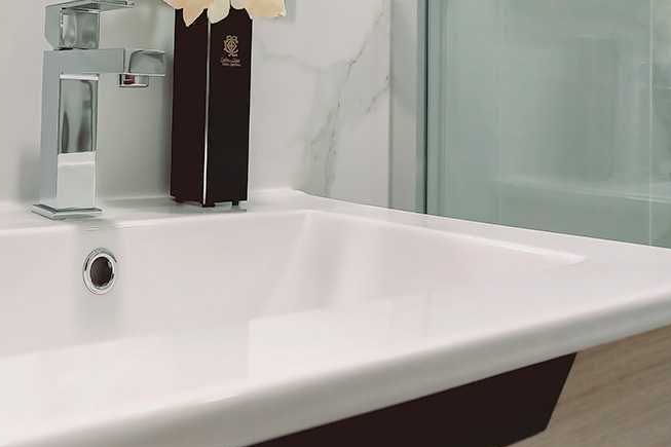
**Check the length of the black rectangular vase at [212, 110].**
152 mm

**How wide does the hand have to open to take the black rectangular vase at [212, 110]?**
60 mm

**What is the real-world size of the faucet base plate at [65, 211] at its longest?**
48 mm

